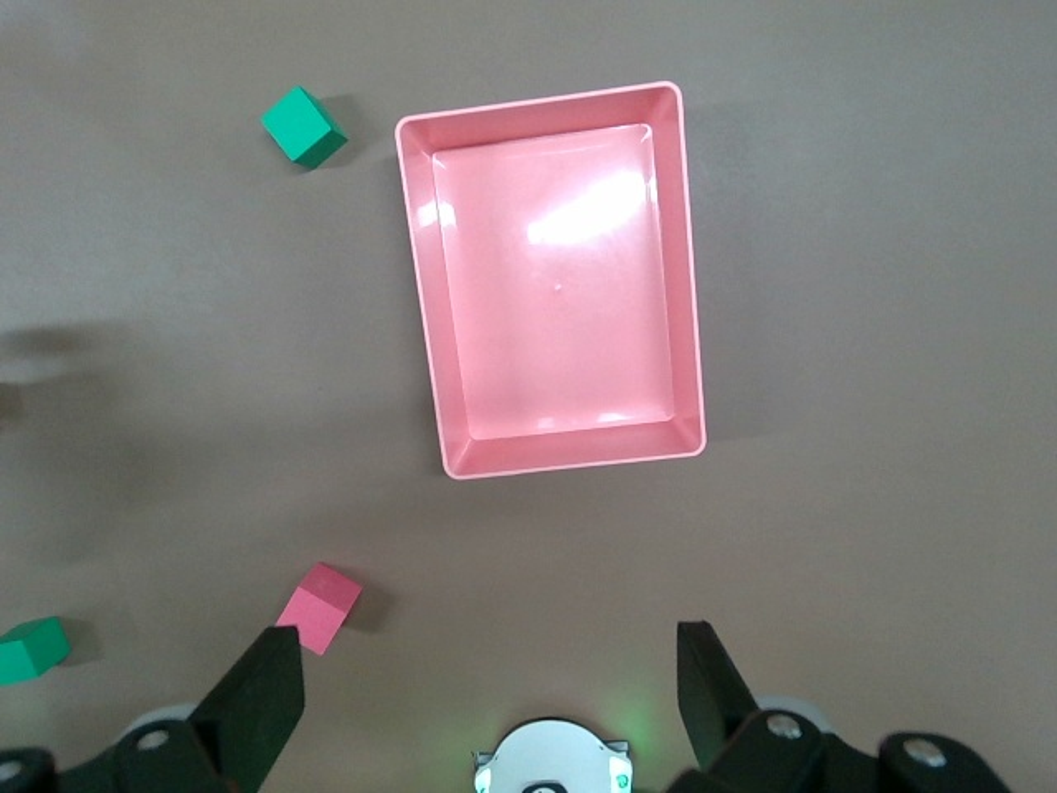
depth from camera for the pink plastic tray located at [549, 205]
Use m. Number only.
0.638

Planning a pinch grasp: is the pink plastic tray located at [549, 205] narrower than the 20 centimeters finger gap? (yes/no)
no

